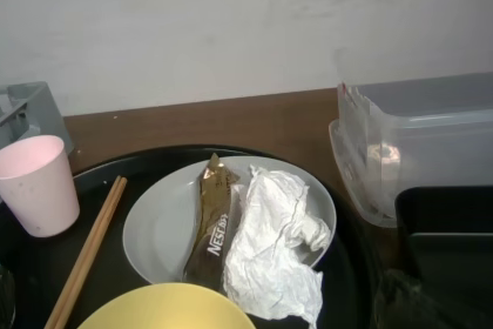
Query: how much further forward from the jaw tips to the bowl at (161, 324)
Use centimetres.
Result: Roughly 11.7 cm
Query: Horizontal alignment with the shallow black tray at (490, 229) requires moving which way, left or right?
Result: Right
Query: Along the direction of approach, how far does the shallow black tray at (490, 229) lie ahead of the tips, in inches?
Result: Roughly 6.7 in
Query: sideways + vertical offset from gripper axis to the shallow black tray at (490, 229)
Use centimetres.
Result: Right: 23.1 cm / down: 11.0 cm
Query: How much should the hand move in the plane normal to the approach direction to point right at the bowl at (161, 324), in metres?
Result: Left: 0.022 m / down: 0.151 m
